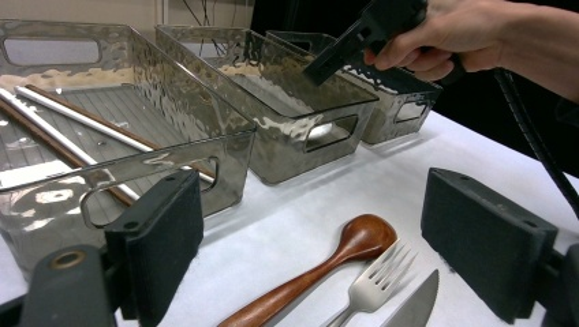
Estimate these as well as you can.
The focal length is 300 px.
(1) How far away from the viewer does the surface at (x=519, y=44) sit?
[A] 12 cm
[B] 6 cm
[C] 26 cm
[D] 56 cm
Solution: C
(2) Tell me how far it is between the surface at (x=275, y=217) and the surface at (x=271, y=243).
[A] 3 cm
[B] 6 cm
Solution: A
(3) Is the surface at (x=496, y=40) more distant from the camera than 50 cm?
[A] No
[B] Yes
Solution: A
(4) Looking at this photo, would you say the surface at (x=271, y=243) is nearer to the camera than the surface at (x=190, y=128)?
[A] No
[B] Yes
Solution: B
(5) Would you say the surface at (x=275, y=217) is behind the surface at (x=53, y=63), depth-wise, from the camera's view?
[A] No
[B] Yes
Solution: A
(6) Tell me how far into the scene the surface at (x=493, y=154) sits, measured from the camera.
[A] 14 cm
[B] 7 cm
[C] 26 cm
[D] 48 cm
Solution: D
